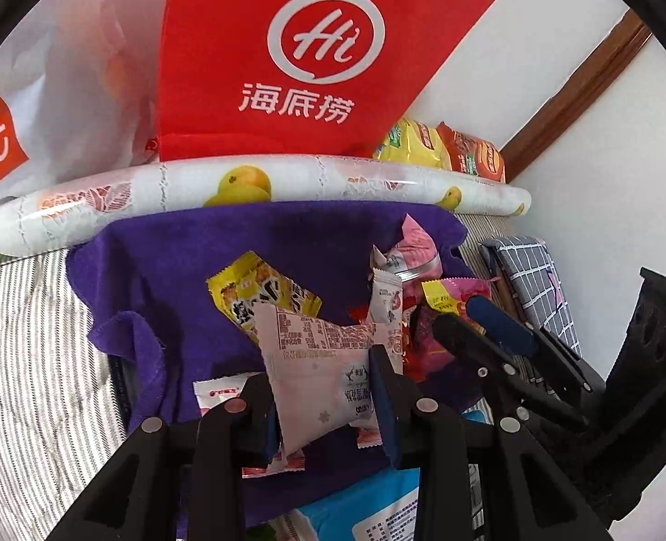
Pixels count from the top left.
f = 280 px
**When you look at this photo, can you tell me which of the two, the pale pink snack packet at (321,375) or the glossy yellow packet at (252,292), is positioned farther away from the camera that took it? Reply in plain English.**
The glossy yellow packet is deeper.

**Give an estimate of the distance between the purple towel at (188,256) and the glossy yellow packet at (252,292). Reply in plain English.**
It's about 71 mm.

**how far away is pixel (286,198) from the camera in this shot
Reply in plain English.**
I'd say 216 mm.

**Guess how far pixel (271,183) is from the lens. Reply in plain English.**
I'd say 201 mm.

**Determine whether pixel (449,262) is positioned farther from the camera than the purple towel at (188,256).**
Yes

**How far off is pixel (92,351) from whoever took this picture? Reply in plain English.**
139 mm or so.

**Compute the depth of pixel (318,448) in camera coordinates. Reply in plain English.**
170 mm or so.

